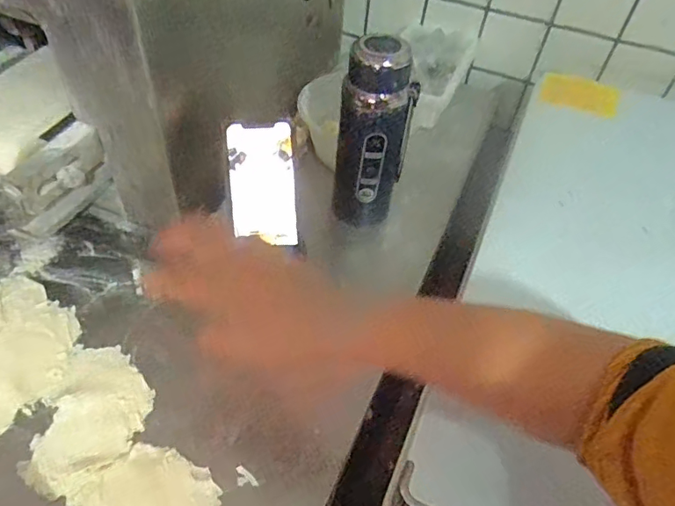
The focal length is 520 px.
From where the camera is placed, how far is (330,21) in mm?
808

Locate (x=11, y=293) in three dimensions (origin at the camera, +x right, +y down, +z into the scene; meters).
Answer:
(-0.352, 0.044, 0.552)

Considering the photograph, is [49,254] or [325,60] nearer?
[49,254]

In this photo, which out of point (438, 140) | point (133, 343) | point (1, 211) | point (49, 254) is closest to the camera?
point (1, 211)

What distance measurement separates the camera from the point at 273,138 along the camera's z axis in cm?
54.1

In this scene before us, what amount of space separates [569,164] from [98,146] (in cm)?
59.8

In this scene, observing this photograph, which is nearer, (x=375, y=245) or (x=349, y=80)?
(x=349, y=80)

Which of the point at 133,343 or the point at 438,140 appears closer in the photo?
the point at 133,343

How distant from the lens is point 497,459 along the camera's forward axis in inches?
16.04

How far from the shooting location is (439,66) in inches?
30.40

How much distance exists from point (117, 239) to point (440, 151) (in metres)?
0.482

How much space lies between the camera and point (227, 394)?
19.56 inches

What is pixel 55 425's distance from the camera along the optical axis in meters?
0.464

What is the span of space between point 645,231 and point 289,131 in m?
0.409

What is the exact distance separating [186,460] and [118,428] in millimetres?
71

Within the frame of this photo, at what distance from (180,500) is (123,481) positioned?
52mm

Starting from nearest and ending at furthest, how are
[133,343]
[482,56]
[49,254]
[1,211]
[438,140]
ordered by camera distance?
[1,211] → [133,343] → [49,254] → [438,140] → [482,56]

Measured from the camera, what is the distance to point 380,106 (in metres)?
0.538

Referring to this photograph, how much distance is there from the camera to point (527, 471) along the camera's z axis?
0.400 meters

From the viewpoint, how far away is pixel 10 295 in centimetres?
54.9

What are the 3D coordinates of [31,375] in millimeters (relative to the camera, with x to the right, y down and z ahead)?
(-296, 118, 494)

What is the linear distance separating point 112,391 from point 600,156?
674mm

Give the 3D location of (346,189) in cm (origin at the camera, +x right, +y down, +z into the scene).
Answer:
(1.1, -7.9, 64.5)
